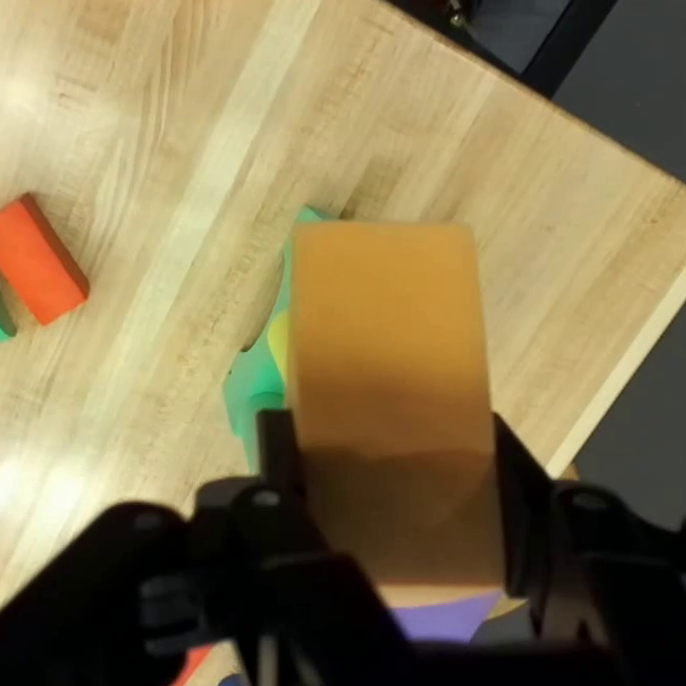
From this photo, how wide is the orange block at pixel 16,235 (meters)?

About 0.043 meters across.

